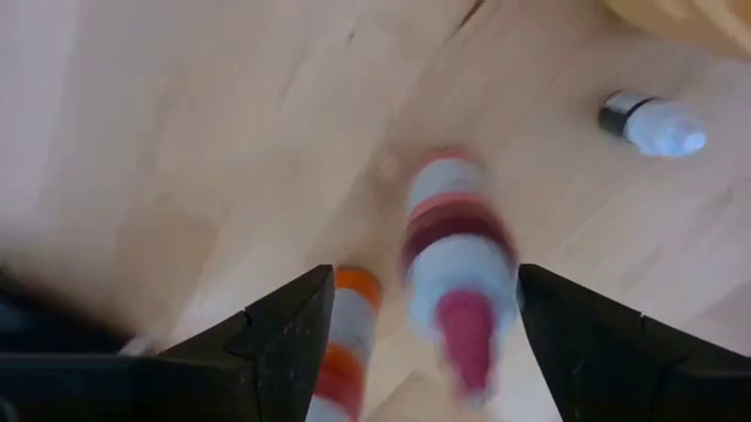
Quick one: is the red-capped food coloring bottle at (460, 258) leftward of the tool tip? No.
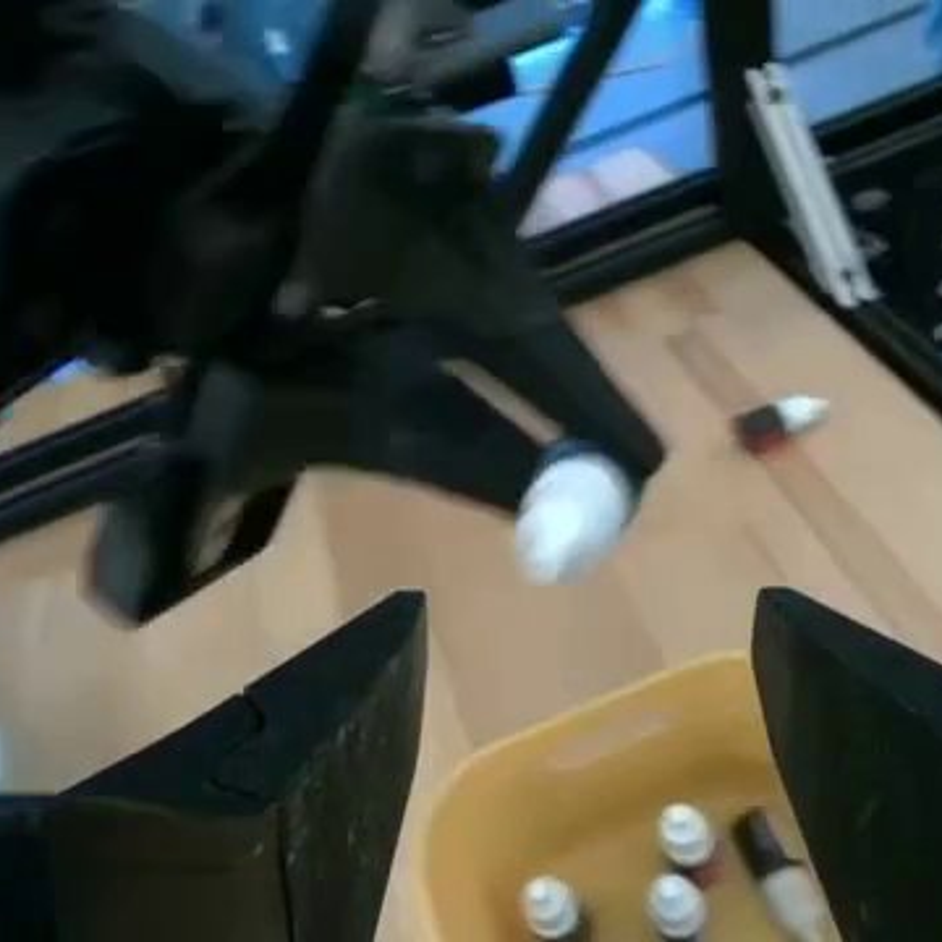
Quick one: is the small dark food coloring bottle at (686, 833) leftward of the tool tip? No.
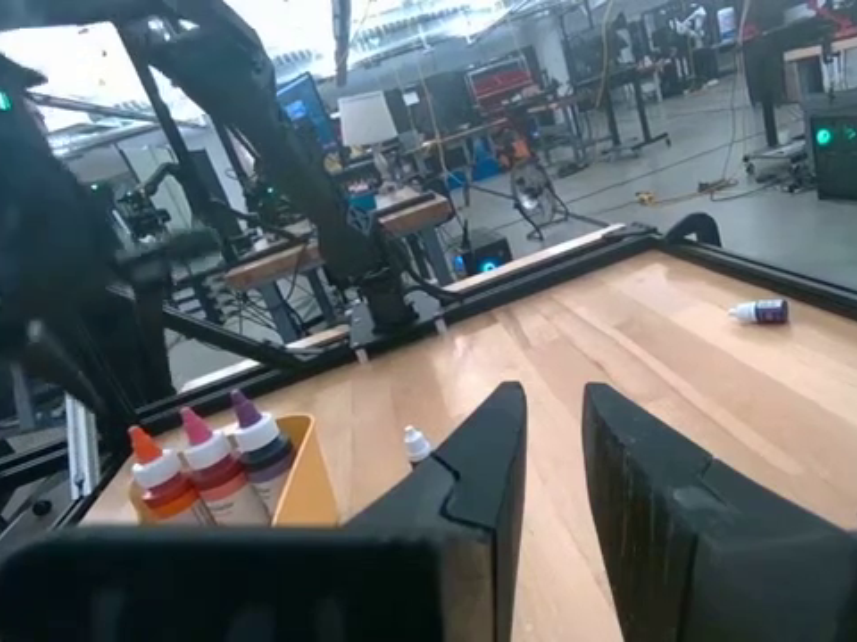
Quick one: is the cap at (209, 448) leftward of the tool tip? Yes.
